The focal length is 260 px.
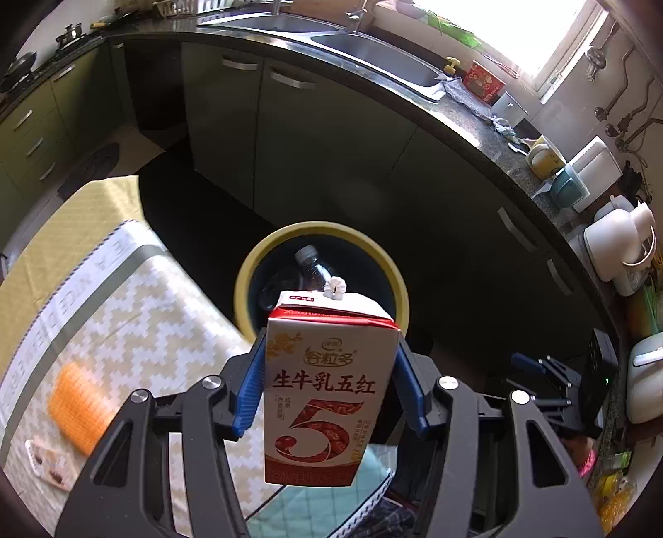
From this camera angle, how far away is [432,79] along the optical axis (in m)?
0.60

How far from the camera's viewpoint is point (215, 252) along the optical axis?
37.10 inches

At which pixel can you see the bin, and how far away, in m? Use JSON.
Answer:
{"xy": [249, 282], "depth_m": 0.311}

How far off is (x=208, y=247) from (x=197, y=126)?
0.50m

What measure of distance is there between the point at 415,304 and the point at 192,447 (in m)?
0.90

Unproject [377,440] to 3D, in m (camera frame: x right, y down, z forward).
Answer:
(0.189, 0.664, 0.826)

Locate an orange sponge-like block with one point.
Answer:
(79, 410)

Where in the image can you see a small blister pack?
(50, 468)

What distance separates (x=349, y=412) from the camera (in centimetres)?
9.9

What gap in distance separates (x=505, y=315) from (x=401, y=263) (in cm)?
37.7

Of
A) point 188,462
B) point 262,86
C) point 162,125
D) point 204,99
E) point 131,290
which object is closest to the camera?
point 188,462

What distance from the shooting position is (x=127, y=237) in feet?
0.77

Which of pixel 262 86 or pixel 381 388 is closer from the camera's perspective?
pixel 381 388

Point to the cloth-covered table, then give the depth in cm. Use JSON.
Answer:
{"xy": [137, 315], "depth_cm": 20.8}

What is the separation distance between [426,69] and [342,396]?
36.20 inches

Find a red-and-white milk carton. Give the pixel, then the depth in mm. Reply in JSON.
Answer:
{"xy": [327, 393], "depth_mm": 96}

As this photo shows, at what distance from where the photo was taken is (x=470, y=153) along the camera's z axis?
1.267 feet

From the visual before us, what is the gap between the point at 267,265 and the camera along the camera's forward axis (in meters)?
0.34

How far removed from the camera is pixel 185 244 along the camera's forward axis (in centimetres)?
92.5

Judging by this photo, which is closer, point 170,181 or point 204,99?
point 204,99

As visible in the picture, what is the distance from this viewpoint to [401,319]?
0.33 metres

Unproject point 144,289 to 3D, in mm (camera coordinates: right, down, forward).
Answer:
(-198, 19, 221)
